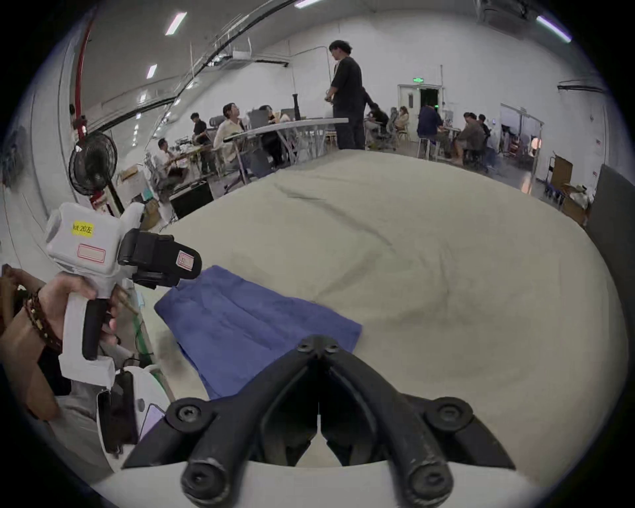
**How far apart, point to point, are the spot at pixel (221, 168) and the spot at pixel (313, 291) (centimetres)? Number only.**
246

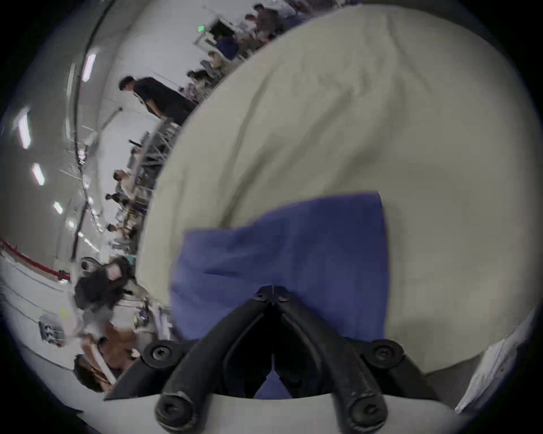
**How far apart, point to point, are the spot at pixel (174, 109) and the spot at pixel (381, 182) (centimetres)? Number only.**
249

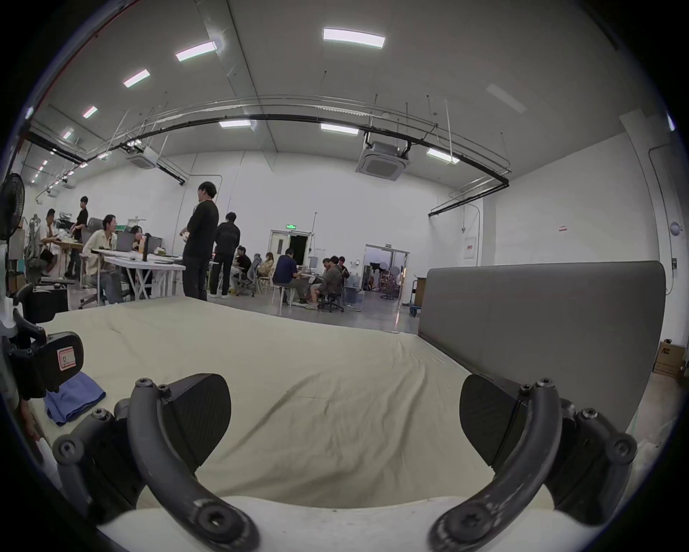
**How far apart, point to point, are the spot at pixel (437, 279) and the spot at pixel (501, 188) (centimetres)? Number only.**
495

